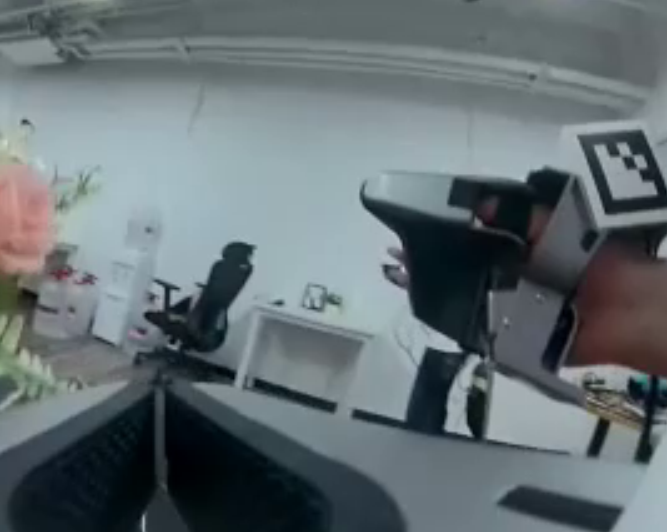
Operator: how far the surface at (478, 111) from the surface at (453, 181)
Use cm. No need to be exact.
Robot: around 354 centimetres
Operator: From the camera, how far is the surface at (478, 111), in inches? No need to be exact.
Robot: around 131 inches
